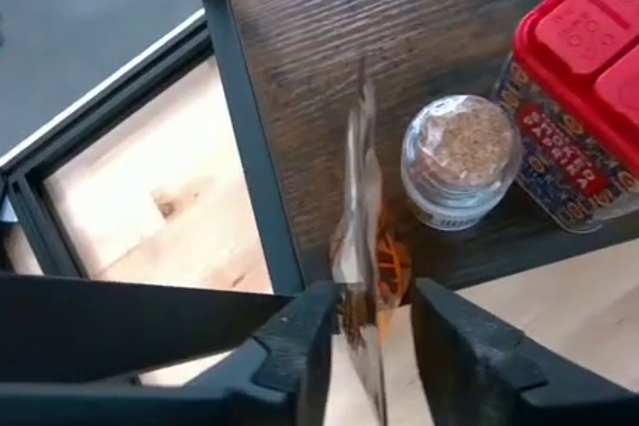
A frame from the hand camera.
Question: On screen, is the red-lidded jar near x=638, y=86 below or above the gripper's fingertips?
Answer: above

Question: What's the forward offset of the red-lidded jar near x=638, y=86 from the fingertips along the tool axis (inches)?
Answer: 1.0 in

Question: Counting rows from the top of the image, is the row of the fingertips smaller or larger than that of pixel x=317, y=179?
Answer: larger

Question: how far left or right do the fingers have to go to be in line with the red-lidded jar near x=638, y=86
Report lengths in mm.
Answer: right by 71 mm

